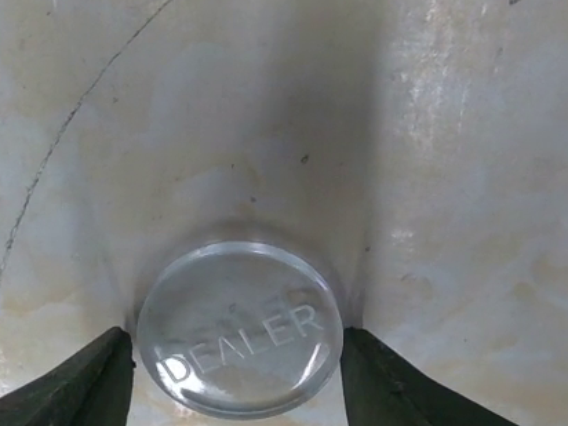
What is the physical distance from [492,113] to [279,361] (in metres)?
0.08

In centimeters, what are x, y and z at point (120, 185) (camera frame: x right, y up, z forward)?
(-3.6, 0.6, 13.2)

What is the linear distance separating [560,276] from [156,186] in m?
0.10

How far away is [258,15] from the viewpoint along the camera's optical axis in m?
0.12

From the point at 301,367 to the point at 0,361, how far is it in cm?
7.9

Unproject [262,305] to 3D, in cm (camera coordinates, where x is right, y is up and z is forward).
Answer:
(-0.5, -2.2, 14.2)

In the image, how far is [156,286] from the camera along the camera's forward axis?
14.1cm

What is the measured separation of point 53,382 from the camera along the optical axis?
0.10 metres

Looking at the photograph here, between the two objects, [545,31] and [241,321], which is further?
[241,321]

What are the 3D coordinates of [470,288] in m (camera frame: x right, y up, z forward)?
(0.045, -0.018, 0.145)

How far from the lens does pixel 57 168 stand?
0.13m

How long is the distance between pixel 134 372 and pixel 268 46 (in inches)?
3.52

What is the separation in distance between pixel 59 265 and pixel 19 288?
13 millimetres

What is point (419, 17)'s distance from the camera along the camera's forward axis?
0.393ft

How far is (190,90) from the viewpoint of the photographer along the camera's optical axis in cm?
12.4

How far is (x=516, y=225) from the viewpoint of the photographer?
0.454 feet

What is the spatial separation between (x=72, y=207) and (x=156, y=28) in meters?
0.04

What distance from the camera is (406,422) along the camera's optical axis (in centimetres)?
8.8

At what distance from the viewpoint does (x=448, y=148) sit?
0.13m
